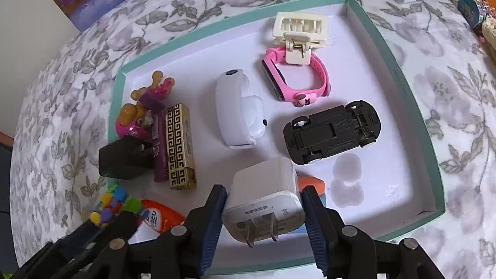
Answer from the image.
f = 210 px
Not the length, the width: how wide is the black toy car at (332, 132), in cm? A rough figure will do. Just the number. 3
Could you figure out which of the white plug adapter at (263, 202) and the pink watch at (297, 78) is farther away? pink watch
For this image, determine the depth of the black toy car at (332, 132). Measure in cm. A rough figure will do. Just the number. 15
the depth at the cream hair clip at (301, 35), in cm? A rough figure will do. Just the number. 16
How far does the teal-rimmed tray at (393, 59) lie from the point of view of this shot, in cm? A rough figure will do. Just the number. 15
